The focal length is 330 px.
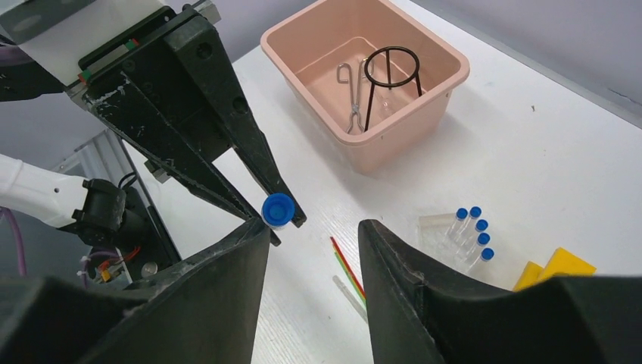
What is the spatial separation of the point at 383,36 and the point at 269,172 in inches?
19.59

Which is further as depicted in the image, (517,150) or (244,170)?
(244,170)

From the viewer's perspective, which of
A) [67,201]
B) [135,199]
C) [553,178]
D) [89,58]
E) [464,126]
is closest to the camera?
[89,58]

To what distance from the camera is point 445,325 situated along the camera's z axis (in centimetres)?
5.3

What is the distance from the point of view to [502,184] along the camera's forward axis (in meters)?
0.505

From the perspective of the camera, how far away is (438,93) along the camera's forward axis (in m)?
0.429

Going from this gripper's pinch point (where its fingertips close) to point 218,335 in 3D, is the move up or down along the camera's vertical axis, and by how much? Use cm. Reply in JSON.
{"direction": "down", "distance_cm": 1.9}

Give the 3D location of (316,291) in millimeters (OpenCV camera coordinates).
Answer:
(-2, 166, 488)

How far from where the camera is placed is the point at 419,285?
0.223 ft

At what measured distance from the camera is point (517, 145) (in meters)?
0.527

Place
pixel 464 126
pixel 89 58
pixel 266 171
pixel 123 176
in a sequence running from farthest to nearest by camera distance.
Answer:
pixel 123 176 > pixel 464 126 > pixel 266 171 > pixel 89 58

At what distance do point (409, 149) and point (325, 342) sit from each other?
334 mm

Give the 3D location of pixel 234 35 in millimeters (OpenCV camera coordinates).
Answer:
(-193, -332, 745)

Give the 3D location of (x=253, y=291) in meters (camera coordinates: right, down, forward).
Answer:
(-0.022, 0.039, 0.113)

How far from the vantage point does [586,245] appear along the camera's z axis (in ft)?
1.457

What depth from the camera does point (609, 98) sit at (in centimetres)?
53.4

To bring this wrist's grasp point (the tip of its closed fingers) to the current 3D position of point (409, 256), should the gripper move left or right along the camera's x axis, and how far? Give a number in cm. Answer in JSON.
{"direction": "right", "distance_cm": 2.8}

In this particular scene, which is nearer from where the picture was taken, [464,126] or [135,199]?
[464,126]

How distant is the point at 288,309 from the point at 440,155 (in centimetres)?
34.7

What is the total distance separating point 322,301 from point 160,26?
42.0 centimetres

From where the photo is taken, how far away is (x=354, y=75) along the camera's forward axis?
25.86 inches

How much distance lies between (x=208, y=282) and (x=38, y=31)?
12.8 cm

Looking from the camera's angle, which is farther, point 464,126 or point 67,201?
point 464,126

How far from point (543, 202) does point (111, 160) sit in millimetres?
810

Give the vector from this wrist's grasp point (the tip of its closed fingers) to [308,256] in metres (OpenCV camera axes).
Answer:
(-0.013, 0.101, 0.365)

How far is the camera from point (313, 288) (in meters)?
0.491

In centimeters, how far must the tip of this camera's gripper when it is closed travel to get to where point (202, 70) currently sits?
8.8
